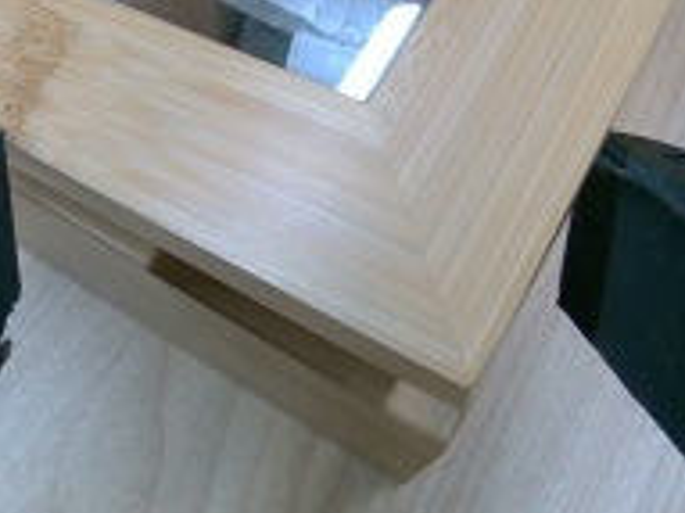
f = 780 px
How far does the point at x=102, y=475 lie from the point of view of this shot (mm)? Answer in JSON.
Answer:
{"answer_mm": 176}
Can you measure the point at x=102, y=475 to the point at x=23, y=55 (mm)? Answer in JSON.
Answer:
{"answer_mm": 108}
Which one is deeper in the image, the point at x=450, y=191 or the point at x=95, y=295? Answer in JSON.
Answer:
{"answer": "point at x=95, y=295"}
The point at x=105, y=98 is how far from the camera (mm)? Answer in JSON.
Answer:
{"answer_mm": 100}
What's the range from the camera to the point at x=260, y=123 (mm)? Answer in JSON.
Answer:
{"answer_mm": 98}
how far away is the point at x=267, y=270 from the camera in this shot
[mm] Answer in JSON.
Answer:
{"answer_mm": 91}
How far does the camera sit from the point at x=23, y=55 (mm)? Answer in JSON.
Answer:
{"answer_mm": 103}
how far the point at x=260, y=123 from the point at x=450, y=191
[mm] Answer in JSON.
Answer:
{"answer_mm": 25}
